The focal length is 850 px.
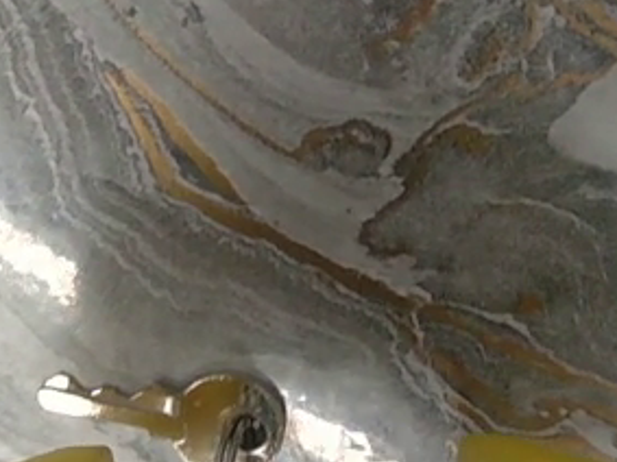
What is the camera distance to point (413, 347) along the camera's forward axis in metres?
0.10

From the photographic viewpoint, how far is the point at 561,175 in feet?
0.31

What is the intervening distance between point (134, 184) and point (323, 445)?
0.131 ft

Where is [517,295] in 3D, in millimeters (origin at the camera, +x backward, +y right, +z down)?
(-99, 24, 7)

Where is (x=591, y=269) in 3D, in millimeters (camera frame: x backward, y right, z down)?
(-97, 32, 4)

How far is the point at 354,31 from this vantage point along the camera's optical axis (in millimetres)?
90

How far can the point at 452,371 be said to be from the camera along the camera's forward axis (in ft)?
0.34

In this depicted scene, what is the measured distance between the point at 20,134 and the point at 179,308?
0.03 m

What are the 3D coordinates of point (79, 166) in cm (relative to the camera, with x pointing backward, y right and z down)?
(-9.8, -2.7, -0.7)

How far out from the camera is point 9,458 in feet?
0.37

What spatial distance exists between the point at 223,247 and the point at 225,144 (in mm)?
12

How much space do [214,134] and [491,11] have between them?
0.03m

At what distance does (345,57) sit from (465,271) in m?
0.03

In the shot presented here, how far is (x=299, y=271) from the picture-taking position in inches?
3.94

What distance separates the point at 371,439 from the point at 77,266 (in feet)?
0.14

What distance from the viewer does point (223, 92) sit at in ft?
0.31

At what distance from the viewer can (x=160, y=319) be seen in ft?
0.34

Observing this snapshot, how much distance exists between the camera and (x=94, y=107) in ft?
0.31
